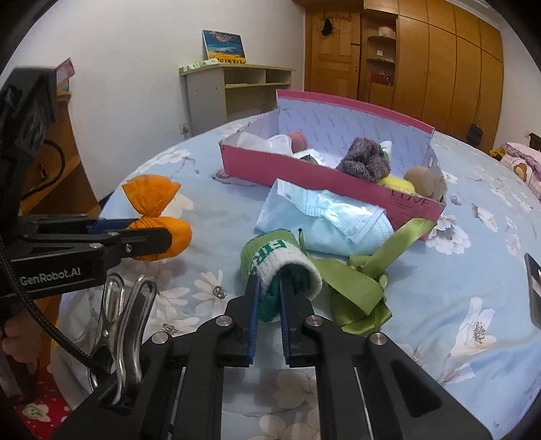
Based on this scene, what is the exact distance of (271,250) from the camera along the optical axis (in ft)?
0.41

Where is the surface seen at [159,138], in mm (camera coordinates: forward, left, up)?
(1247, 801, 635)

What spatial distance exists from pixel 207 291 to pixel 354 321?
11.3 cm

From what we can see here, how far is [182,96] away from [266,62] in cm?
128.8

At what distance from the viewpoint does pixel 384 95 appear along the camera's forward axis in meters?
2.09

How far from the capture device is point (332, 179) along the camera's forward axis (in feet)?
0.65

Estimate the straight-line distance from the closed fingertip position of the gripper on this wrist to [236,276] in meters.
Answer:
0.05

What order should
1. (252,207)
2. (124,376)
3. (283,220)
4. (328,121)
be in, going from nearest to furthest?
(124,376), (283,220), (252,207), (328,121)

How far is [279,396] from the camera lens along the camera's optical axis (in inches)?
3.60

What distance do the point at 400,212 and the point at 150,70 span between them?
155.9 centimetres

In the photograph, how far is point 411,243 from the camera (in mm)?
135

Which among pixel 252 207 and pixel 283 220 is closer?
pixel 283 220

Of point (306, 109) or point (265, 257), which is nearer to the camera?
point (265, 257)

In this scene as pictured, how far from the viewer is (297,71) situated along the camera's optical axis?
2568 millimetres

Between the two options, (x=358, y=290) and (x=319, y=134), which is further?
(x=319, y=134)

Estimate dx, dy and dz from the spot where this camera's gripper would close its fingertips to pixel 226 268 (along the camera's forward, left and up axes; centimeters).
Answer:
(4.2, 3.8, 0.2)

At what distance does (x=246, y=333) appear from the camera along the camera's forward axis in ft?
0.24

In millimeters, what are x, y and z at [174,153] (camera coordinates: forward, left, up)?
(348, 183, 140)

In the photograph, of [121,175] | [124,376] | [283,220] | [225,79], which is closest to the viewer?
[124,376]

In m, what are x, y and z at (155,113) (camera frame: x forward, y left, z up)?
(1.119, 0.799, 0.782)

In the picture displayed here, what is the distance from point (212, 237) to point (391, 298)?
17.1cm

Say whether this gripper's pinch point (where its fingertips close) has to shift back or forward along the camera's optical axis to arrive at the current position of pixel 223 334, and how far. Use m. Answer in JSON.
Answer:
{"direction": "back", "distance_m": 0.059}

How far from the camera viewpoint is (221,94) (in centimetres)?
114.6

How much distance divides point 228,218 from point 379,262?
151mm

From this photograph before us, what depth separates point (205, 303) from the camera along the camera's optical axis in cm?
14.8

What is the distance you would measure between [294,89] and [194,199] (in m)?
3.28

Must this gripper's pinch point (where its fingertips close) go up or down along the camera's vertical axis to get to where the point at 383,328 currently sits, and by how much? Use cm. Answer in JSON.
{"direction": "down", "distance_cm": 4.1}
